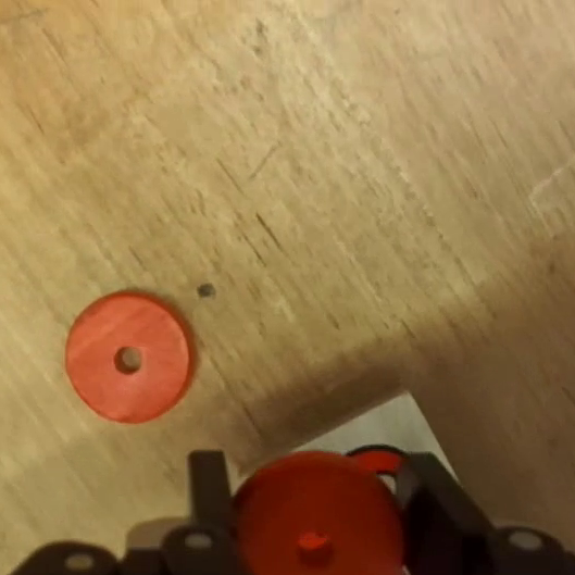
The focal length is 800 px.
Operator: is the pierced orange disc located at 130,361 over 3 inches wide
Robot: no
